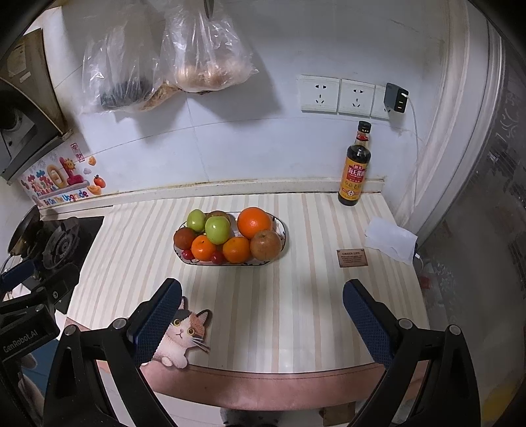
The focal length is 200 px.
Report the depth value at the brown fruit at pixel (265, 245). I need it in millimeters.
387 millimeters.
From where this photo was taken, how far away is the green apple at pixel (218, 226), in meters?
0.413 meters.
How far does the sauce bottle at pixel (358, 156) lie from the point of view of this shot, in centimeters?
42.9 centimeters.
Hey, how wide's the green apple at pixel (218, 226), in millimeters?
54 millimeters.
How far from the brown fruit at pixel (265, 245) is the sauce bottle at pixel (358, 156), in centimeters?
30.5 centimeters.
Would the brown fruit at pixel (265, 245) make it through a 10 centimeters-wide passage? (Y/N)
Y.
